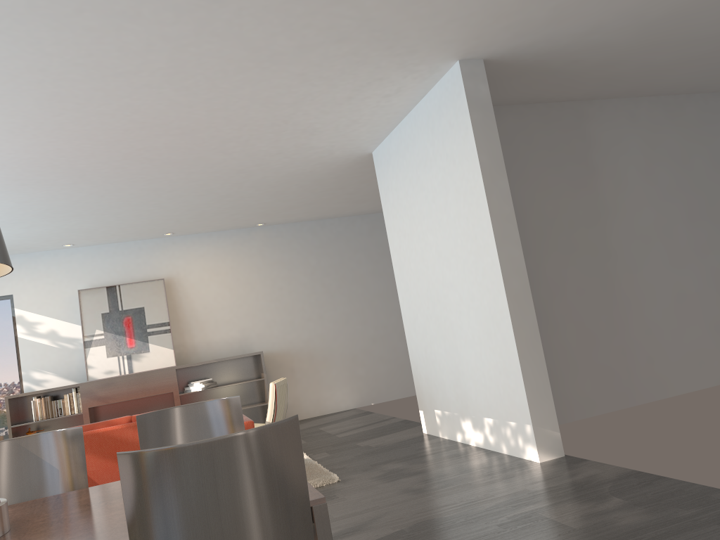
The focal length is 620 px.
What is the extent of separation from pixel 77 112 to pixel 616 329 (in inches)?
205

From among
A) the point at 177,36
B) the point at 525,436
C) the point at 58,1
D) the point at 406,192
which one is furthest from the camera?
the point at 406,192

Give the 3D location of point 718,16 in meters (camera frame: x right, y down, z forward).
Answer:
(2.87, -1.98, 4.98)

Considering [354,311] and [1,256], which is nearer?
[1,256]

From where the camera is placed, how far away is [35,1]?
128 inches

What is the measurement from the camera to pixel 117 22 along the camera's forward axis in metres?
3.58

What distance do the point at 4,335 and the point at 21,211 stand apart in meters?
2.80

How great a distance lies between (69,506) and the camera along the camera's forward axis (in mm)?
2325

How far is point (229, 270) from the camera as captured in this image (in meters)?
9.86

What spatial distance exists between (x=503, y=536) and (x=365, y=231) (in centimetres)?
768

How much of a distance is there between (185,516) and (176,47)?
3.25m

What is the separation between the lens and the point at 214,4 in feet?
11.7

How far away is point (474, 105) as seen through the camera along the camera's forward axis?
4911 mm

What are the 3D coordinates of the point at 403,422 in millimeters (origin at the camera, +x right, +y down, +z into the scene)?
(539, 1943, 7649)

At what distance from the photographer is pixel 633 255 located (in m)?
6.40

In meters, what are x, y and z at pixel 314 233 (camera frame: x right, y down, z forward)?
(-0.75, -0.51, 10.35)

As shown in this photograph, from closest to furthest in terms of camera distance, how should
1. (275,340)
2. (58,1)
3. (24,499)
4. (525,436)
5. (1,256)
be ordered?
(1,256), (24,499), (58,1), (525,436), (275,340)

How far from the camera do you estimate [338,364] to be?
10.1 metres

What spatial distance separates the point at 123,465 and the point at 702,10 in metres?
5.21

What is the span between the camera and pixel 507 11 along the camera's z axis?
4275 mm

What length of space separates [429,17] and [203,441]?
348cm

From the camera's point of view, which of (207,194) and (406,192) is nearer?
(406,192)

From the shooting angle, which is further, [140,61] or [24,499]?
[140,61]
